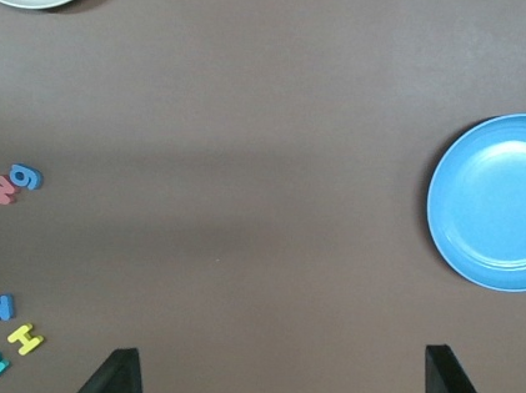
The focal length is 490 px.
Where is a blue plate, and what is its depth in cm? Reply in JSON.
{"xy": [520, 197], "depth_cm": 53.6}
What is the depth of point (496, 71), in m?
0.52
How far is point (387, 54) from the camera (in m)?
0.53
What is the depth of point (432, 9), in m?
0.52
